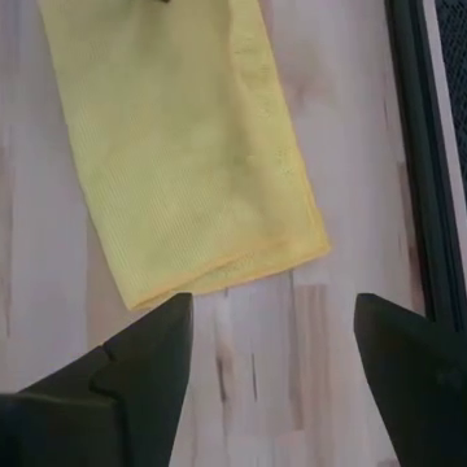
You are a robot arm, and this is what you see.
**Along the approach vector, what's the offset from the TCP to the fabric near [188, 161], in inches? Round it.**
Around 7 in

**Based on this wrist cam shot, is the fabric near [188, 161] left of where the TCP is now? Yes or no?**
Yes

